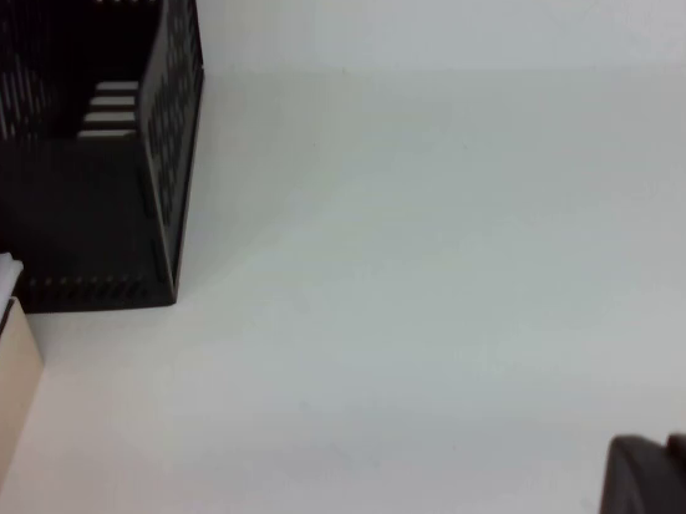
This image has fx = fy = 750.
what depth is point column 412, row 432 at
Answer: 328 mm
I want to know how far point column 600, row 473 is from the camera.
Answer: 314 mm
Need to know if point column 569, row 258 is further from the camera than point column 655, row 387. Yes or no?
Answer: yes
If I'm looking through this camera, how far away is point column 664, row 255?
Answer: 425 mm
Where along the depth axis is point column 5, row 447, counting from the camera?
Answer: 314 mm
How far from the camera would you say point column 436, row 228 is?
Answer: 439 mm
